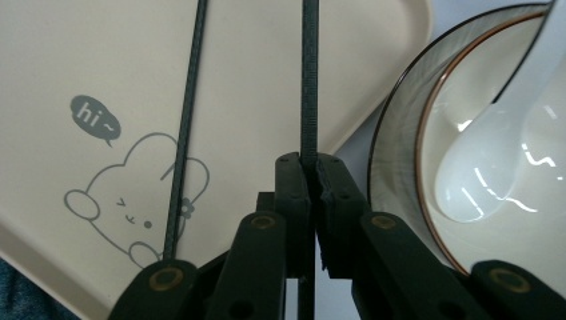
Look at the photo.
Operator: Is the separation between the white spoon at pixel (494, 160) and the camera under 300 millimetres? Yes or no?
Robot: Yes.
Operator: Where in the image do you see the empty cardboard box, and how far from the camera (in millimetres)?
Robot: Not in view.
Operator: I want to know how far the surface at (369, 80) is from the camera. (Unit: millimetres)
Robot: 170 millimetres.
